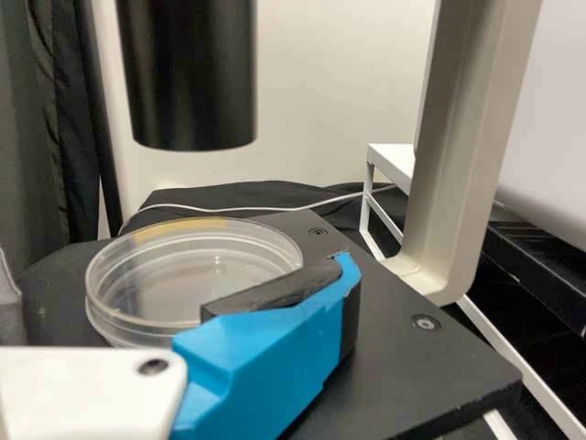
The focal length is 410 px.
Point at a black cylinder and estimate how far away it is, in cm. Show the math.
Location: (188, 49)
Edge pixels: (125, 75), (255, 75)
Apparent size = 255 - 125 = 130 px
Real size ≈ 4.1 cm
Depth = focal length × real size / apparent size = 410 × 4.1 / 130 = 12.9 cm
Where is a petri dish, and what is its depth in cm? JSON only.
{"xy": [243, 252], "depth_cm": 21.2}
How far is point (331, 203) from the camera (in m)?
0.691
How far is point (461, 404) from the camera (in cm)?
13.4
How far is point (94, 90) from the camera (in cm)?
72.2
